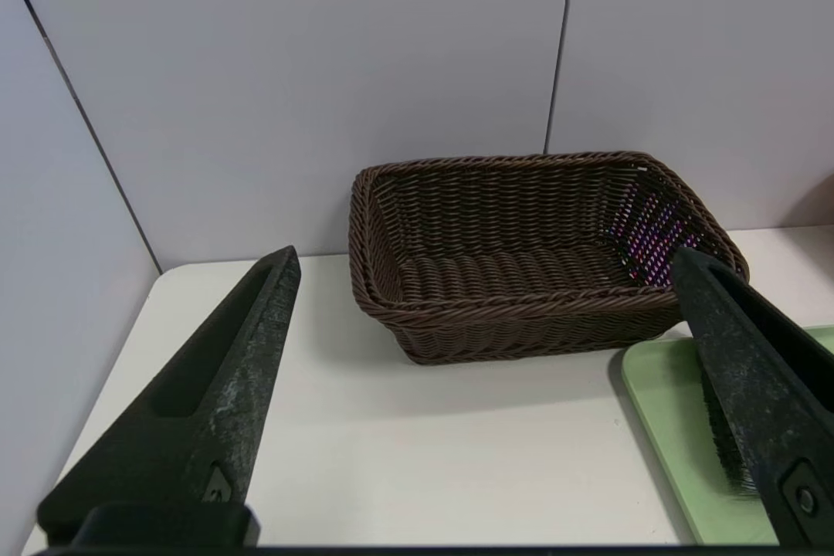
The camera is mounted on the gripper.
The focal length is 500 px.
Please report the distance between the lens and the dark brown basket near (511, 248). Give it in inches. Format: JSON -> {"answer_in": 20.7}
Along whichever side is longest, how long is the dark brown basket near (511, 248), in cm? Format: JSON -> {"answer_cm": 29.7}
